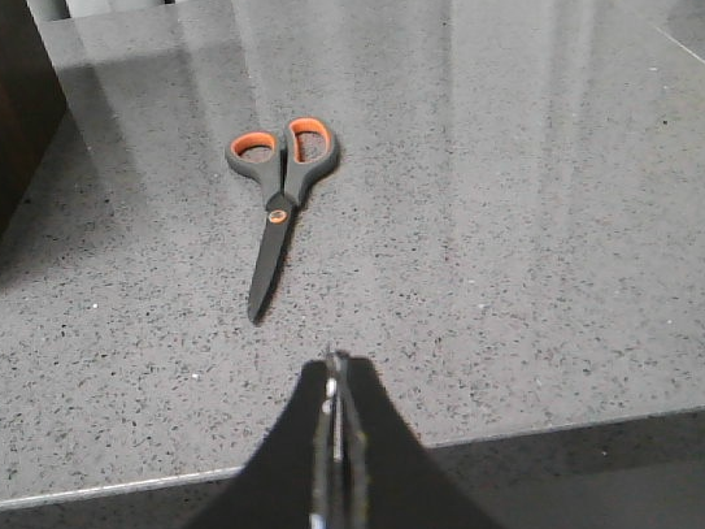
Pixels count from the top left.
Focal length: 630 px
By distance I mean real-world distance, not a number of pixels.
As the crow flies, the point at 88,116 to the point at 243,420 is 37 centimetres.
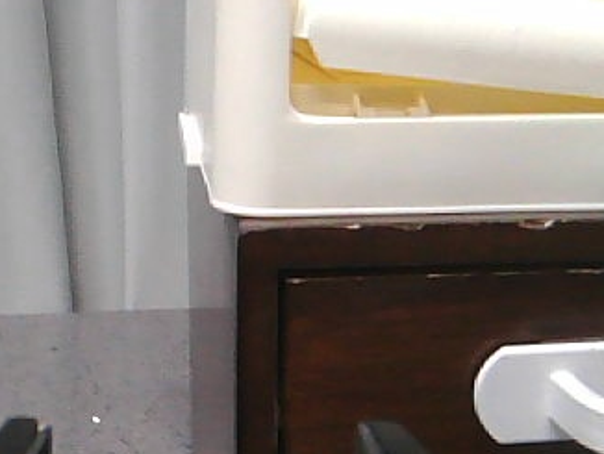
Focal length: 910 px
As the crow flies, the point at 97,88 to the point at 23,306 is 21 centimetres.
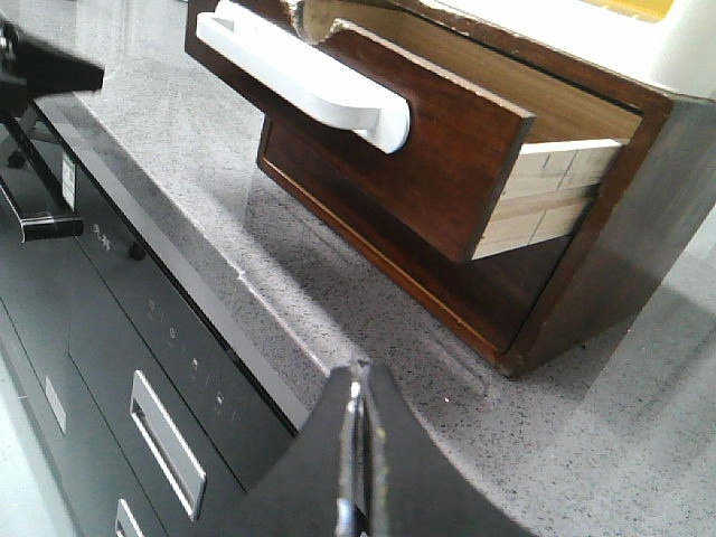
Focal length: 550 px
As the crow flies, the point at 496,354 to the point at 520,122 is 20 centimetres.
